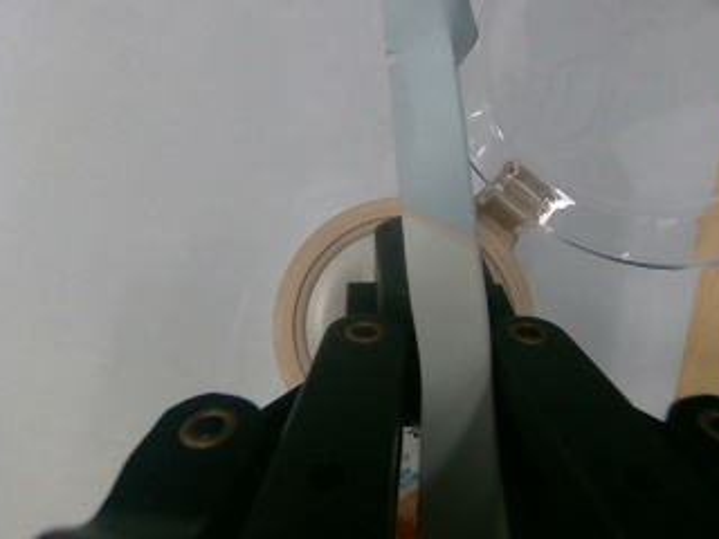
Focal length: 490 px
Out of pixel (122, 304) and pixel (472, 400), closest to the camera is pixel (472, 400).
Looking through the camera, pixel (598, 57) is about 10.0 in away.
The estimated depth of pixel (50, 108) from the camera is 10.1 in.
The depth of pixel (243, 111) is 10.0 in.
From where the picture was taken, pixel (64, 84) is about 10.1 in away.
